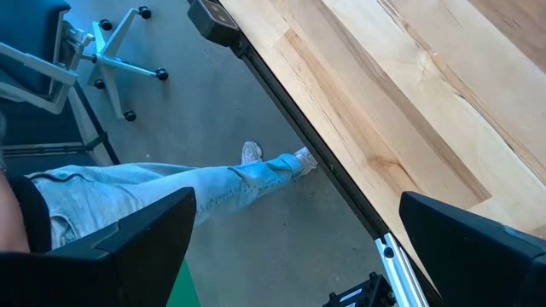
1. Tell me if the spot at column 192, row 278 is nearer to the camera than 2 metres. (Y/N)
Y.
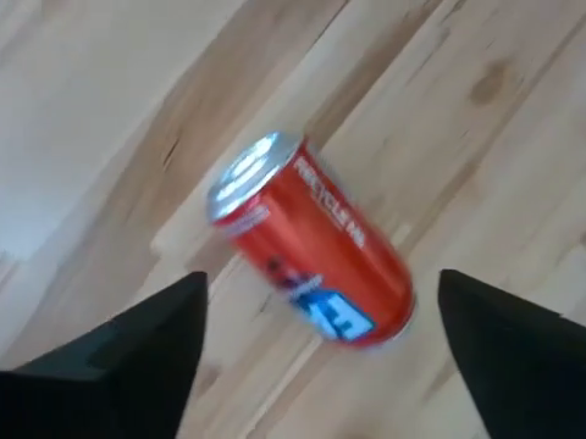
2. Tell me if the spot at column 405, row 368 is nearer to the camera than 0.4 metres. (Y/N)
Y.
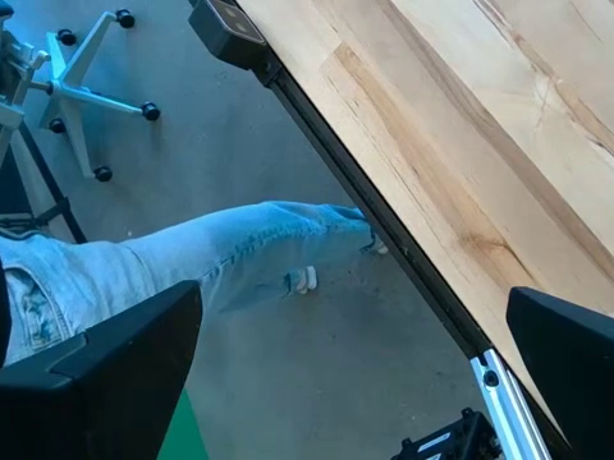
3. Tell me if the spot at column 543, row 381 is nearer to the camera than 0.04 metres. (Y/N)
N.
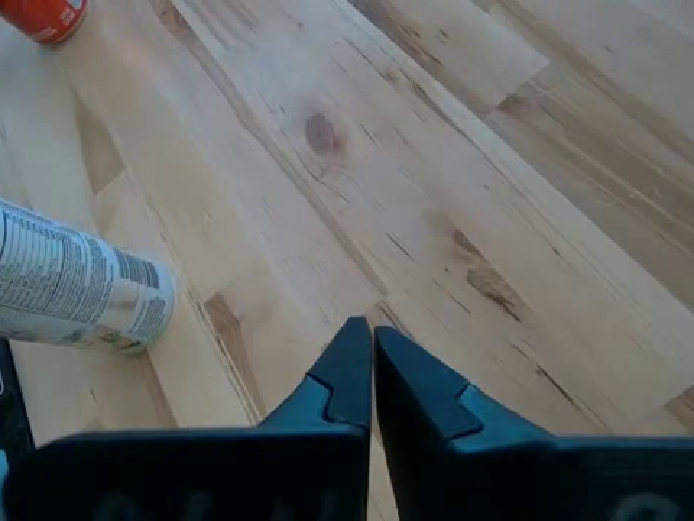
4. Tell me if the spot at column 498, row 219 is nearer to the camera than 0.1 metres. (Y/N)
N.
